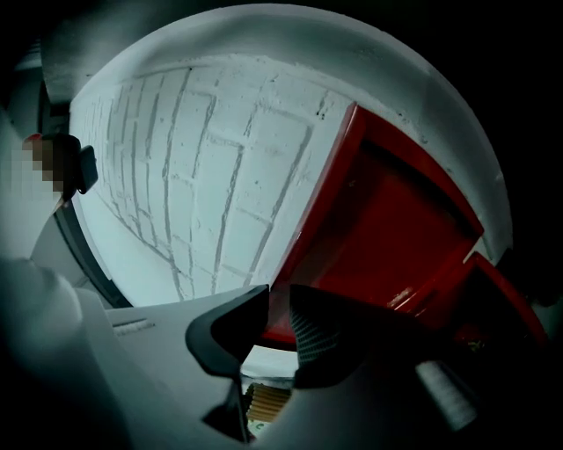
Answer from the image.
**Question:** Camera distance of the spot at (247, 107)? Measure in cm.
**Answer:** ~11.3 centimetres

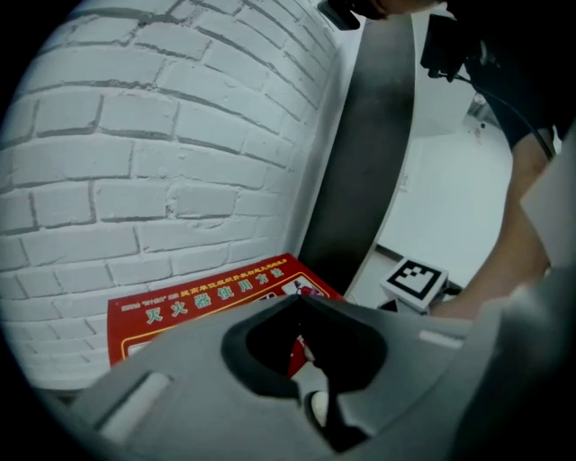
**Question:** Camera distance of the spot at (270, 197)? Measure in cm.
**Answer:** ~32.5 centimetres

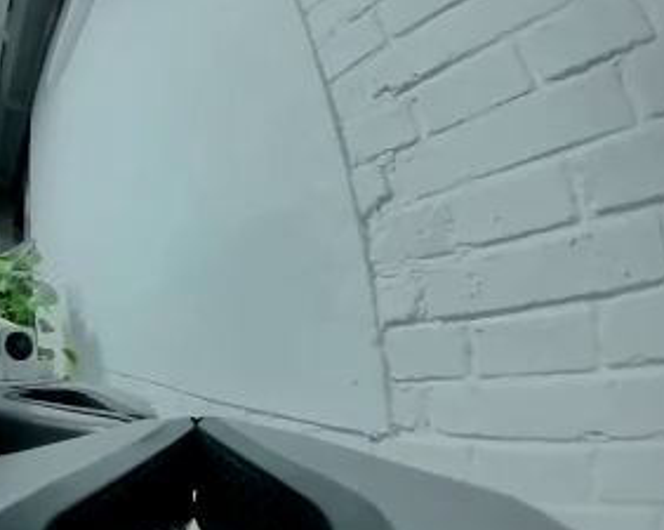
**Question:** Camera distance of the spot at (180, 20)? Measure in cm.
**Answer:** ~64.8 centimetres

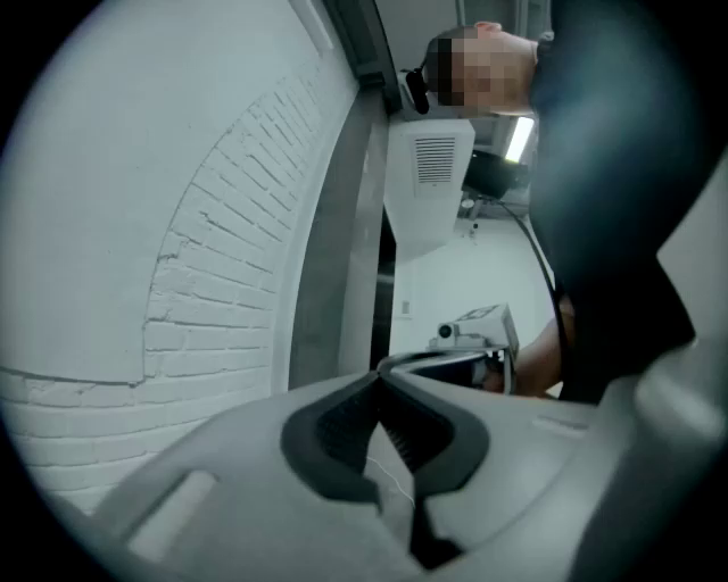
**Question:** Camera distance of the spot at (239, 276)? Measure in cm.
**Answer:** ~42.2 centimetres

